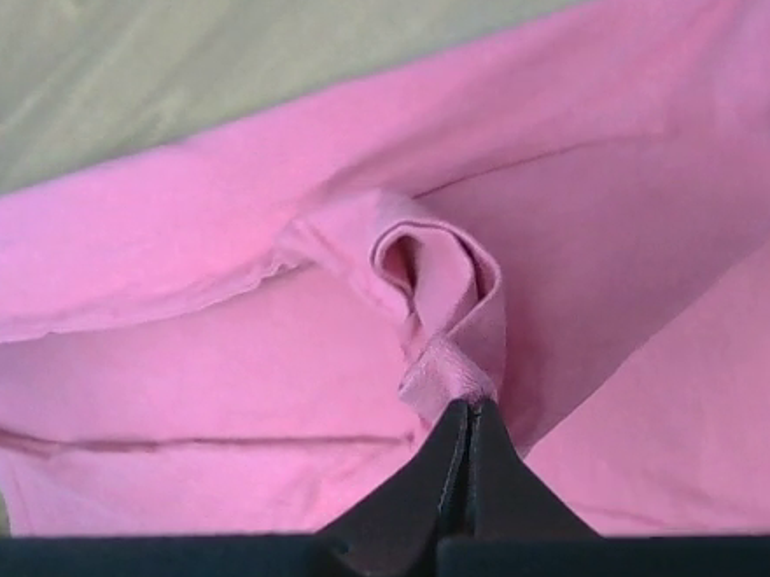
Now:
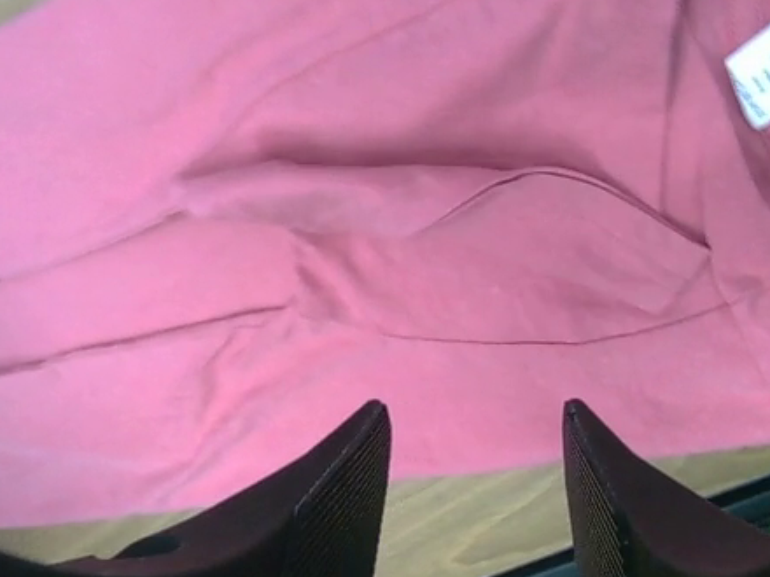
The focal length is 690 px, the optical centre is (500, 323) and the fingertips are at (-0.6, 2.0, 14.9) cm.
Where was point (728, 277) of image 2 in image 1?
out of view
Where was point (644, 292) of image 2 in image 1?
[748, 496]
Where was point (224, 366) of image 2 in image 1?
[331, 482]
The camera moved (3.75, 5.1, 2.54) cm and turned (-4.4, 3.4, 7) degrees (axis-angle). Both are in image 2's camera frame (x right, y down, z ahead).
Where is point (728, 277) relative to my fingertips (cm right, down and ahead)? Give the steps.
Same point in image 1: out of view, so can't triangulate
Estimated depth ≈ 27.1 cm
Right of the camera = (x - centre x) × depth / focal length = (728 - 500) × 27.1 / 690 = 9.0 cm
Down from the camera = (y - centre y) × depth / focal length = (277 - 323) × 27.1 / 690 = -1.8 cm
From the fingertips = (right, down, depth) - fingertips = (9.0, -1.8, 27.1) - (-0.6, 2.0, 14.9) = (9.6, -3.8, 12.2) cm
Is that point where the fingertips would close? no
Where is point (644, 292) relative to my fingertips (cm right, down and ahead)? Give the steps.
Same point in image 1: (748, 496)
Lens distortion: small
Corrected for the turn = (748, 496) rotated by (4.4, -3.4, -7) degrees = (715, 410)
Parallax in y = 410 - 292 = 118 px
Pixels from centre = 410 - 323 = 87 px
Depth = (focal length × move down - pixels from centre × move ahead) / parallax = (690 × 5.1 - 87 × 2.54) / 118 = (3519 - 220.98) / 118 = 3298.02 / 118 = 27.9 cm
Right of the camera = (x - centre x) × depth / focal length = (644 - 500) × 27.9 / 690 = 5.8 cm
Down from the camera = (y - centre y) × depth / focal length = (292 - 323) × 27.9 / 690 = -1.3 cm
From the fingertips = (right, down, depth) - fingertips = (5.8, -1.3, 27.9) - (-0.6, 2.0, 14.9) = (6.4, -3.3, 13.0) cm
Is that point where the fingertips would close? no
